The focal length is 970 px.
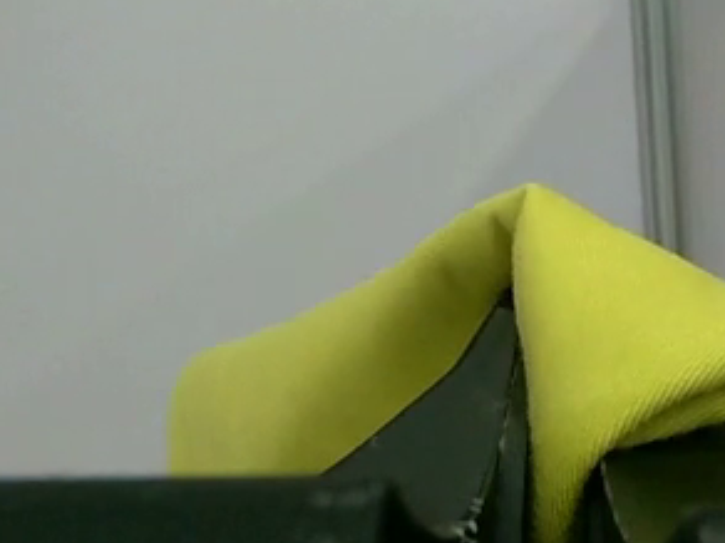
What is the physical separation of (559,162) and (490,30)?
131 mm

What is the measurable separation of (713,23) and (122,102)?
0.504m

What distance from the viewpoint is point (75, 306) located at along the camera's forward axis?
674 mm

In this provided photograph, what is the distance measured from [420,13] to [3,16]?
0.977 feet

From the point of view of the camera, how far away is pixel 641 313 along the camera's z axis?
0.099 meters

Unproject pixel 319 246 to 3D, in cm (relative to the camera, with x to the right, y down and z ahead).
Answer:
(-3.0, -1.9, 74.3)

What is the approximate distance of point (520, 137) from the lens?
2.676 ft

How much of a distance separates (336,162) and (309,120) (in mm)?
38

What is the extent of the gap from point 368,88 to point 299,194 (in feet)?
0.326

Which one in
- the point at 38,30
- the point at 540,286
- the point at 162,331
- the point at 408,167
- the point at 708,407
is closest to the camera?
the point at 708,407

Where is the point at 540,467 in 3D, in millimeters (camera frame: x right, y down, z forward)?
(15, 17, 83)

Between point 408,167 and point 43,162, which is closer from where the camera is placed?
point 43,162

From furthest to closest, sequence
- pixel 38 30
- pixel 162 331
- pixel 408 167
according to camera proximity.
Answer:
1. pixel 408 167
2. pixel 162 331
3. pixel 38 30

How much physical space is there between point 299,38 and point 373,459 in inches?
26.21

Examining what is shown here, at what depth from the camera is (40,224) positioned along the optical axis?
2.169 feet

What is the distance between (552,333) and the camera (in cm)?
10.1

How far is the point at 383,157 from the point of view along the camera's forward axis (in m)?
0.762

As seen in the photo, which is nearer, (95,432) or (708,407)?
(708,407)

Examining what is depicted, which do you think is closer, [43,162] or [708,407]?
[708,407]

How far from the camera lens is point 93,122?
26.34 inches

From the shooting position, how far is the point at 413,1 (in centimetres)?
76.4

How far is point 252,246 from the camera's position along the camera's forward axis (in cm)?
72.1

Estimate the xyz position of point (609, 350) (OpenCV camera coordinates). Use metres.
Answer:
(0.024, 0.008, 0.092)
